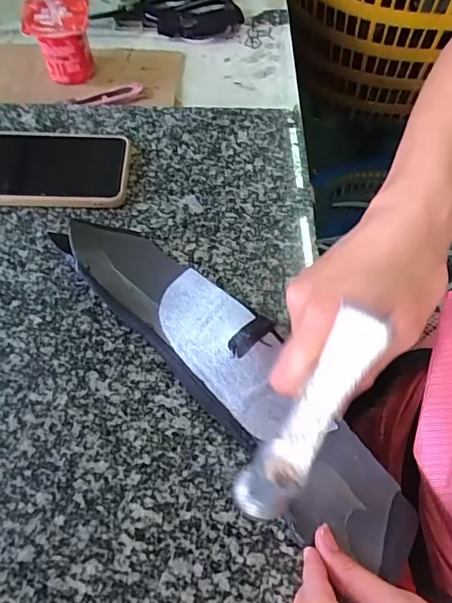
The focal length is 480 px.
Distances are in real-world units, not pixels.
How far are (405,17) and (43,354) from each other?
2.221ft

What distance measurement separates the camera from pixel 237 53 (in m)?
0.550

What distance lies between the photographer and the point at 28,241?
39.3 centimetres

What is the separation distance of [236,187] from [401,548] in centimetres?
30.1

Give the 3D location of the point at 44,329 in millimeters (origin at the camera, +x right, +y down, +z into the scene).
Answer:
(-133, 20, 355)

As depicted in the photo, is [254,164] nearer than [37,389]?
No

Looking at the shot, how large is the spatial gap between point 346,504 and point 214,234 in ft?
0.740

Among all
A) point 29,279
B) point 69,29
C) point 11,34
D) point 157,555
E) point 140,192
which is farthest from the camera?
point 11,34

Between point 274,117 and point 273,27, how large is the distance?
18.2 cm

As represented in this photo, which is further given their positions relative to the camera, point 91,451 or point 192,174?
point 192,174

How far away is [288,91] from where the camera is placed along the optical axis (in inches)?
20.58

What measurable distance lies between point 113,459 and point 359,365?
0.190 m

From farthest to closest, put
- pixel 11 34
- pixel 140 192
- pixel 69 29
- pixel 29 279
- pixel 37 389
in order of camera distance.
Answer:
pixel 11 34
pixel 69 29
pixel 140 192
pixel 29 279
pixel 37 389

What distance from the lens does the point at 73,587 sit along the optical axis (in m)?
0.278

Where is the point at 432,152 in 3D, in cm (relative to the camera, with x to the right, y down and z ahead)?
(12.6, -9.1, 29.2)

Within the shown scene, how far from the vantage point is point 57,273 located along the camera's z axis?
0.379m

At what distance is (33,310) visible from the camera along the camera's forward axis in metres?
0.363

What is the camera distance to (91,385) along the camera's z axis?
0.337 m

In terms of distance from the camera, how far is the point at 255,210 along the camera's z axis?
0.417 m

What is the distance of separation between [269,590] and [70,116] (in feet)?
1.405

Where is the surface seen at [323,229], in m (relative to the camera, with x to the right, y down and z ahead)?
(0.236, -0.175, 1.164)

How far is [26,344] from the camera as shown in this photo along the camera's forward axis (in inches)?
13.75

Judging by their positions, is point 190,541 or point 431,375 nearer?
point 190,541
